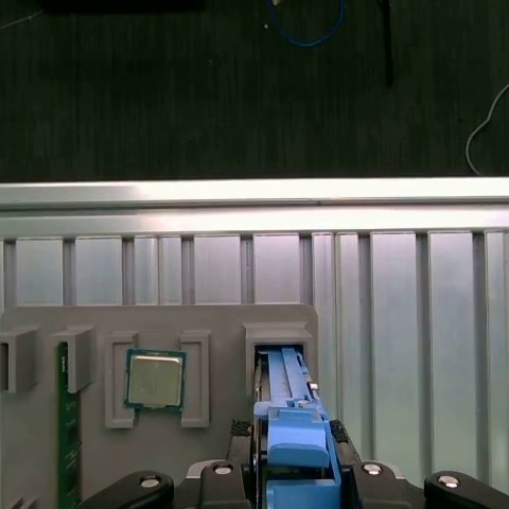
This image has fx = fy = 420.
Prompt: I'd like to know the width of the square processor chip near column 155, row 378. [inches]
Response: My estimate is 1.4 in.

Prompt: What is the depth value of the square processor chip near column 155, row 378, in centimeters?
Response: About 25.8 cm from the camera.

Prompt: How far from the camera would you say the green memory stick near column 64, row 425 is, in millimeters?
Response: Around 249 mm.

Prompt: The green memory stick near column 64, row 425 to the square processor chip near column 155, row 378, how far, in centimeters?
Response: About 6.0 cm, straight-line.

